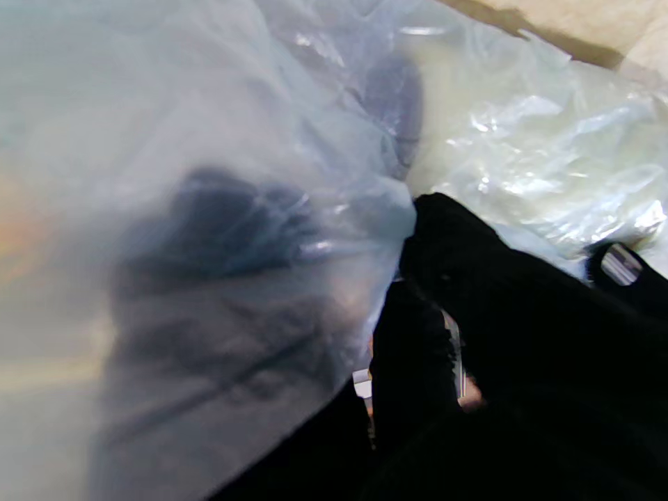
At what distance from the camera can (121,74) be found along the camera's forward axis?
0.082 meters

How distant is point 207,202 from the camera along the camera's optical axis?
91mm

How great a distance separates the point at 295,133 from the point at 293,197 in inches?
0.63

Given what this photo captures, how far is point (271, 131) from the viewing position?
0.092m

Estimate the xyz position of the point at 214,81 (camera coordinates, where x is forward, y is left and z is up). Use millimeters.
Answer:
(88, 28, 40)

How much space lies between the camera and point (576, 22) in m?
0.148

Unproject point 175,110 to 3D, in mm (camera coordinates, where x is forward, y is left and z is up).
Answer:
(87, 37, 33)

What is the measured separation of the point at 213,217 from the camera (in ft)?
0.299

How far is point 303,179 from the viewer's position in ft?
0.310

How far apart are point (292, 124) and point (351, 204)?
0.082 ft

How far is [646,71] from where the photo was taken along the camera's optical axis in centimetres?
18.8

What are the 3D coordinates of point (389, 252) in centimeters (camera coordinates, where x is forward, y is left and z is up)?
(10.1, -1.4, -0.1)

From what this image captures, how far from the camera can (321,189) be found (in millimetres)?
95

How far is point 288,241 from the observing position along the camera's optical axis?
0.313 feet

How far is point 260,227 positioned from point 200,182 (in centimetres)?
1.8
